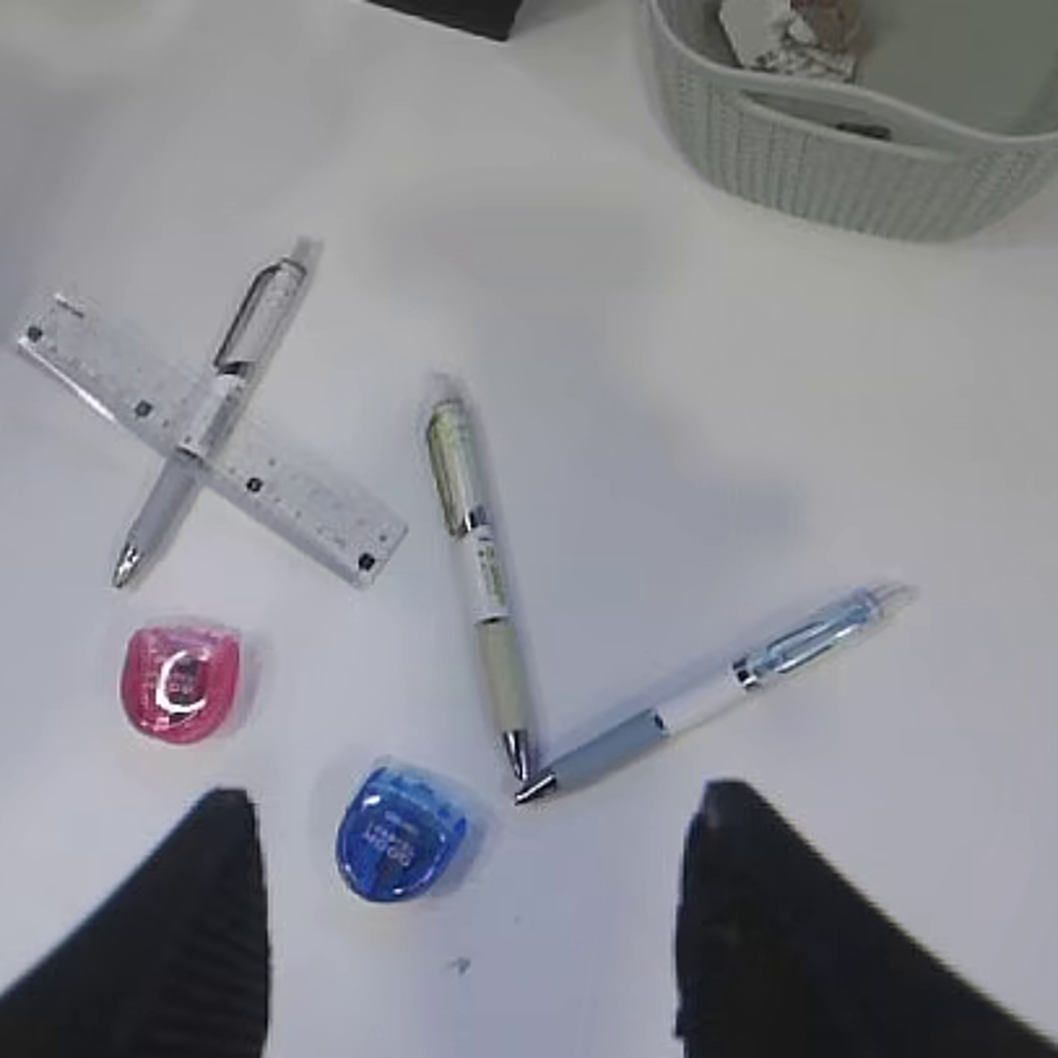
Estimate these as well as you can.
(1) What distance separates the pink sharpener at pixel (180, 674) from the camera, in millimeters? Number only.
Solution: 437
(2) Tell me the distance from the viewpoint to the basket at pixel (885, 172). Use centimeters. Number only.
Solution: 40.9
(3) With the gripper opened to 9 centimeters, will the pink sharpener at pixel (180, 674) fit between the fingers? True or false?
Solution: True
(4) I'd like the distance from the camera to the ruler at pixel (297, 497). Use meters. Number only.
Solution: 0.465
